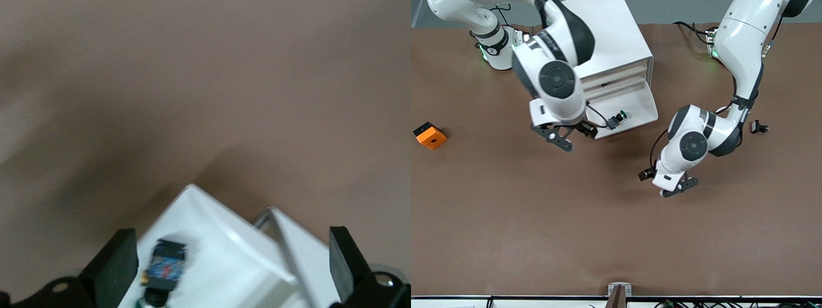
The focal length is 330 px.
Is the button at pixel (163, 272) right of the gripper or left of it? Tell me briefly.
Answer: Going by the photo, left.
Is the gripper going to be short of the button at pixel (163, 272) even after moving 10 centimetres in the direction it points?
Answer: Yes.
how about the button at pixel (163, 272), up or down from the gripper axis in the gripper cam? Answer in a sentence.
Answer: The gripper should go down.
